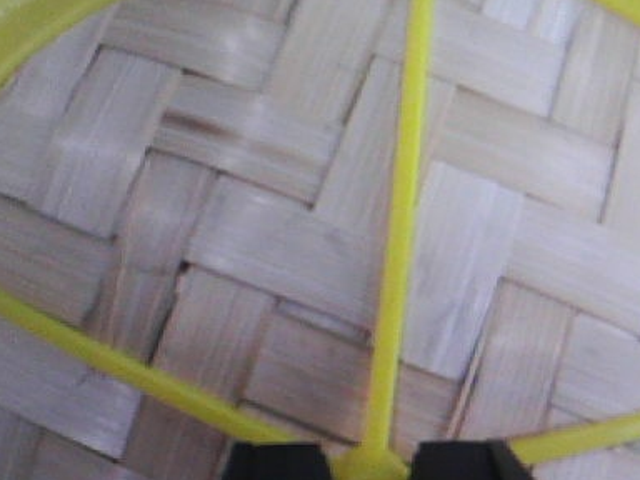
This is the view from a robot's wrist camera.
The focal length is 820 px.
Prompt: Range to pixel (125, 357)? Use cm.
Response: 14.1cm

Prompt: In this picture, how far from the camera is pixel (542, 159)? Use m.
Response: 0.146m

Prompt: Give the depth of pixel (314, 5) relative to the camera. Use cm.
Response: 14.9cm

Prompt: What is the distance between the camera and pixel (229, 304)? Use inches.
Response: 5.5in

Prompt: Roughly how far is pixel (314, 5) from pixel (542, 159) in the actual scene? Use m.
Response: 0.049m

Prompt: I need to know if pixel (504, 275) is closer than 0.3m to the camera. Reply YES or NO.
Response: YES

